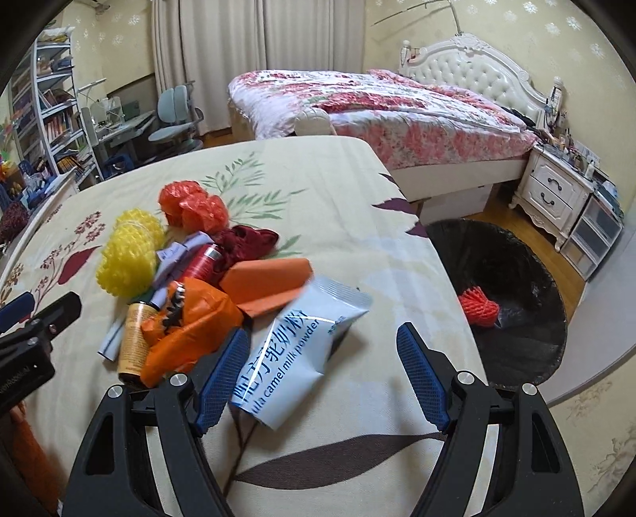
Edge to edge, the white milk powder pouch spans 32 mm.
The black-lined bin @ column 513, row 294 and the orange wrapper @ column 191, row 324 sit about 439 mm from each other.
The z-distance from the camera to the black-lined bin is 315 mm.
